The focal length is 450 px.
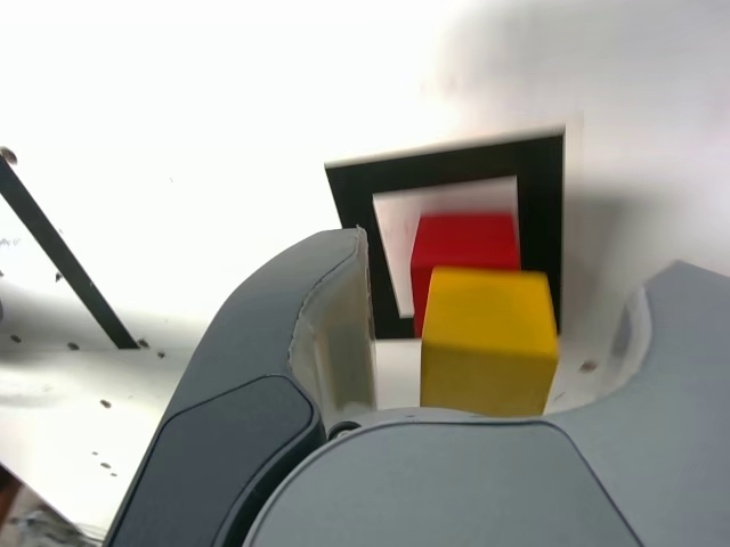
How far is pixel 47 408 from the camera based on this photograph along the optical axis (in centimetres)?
38.9

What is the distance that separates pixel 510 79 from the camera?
159 millimetres

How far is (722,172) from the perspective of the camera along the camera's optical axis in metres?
0.163

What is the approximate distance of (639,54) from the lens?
0.147 m

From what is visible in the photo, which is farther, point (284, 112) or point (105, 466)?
point (105, 466)

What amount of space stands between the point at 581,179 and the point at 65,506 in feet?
2.139

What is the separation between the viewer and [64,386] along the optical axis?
1.178 ft

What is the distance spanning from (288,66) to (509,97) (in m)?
0.085

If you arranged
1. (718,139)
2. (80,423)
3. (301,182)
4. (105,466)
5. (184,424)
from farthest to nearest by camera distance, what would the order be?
(105,466) → (80,423) → (301,182) → (718,139) → (184,424)

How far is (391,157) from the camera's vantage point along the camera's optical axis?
0.187 m

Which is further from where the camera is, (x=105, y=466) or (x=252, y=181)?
(x=105, y=466)

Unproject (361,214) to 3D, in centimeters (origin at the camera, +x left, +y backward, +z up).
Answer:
(0.0, -20.6, 2.7)

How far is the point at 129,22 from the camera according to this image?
17.6 cm

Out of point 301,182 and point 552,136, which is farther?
point 301,182

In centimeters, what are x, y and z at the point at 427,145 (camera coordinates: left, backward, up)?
(-2.7, -18.0, 5.2)

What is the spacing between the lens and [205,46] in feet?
0.575

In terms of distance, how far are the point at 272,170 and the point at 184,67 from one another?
54 mm

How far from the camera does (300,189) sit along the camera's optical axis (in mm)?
205

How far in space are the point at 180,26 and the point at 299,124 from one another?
0.190ft

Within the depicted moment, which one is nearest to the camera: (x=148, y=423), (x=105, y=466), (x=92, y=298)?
(x=92, y=298)

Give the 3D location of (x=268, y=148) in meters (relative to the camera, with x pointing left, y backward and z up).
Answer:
(0.041, -0.196, 0.055)

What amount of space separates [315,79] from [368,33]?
0.089 ft

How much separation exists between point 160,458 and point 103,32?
0.187 metres
